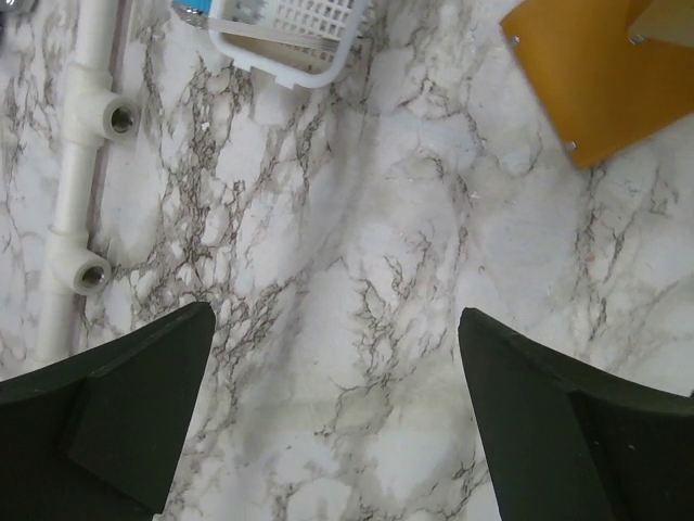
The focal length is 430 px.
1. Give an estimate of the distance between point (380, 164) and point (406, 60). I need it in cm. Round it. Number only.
7
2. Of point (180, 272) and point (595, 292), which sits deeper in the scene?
point (180, 272)
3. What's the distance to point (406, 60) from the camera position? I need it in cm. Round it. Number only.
29
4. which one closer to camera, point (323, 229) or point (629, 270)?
point (629, 270)
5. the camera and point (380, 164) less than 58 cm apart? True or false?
true
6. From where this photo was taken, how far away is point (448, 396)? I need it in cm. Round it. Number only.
32
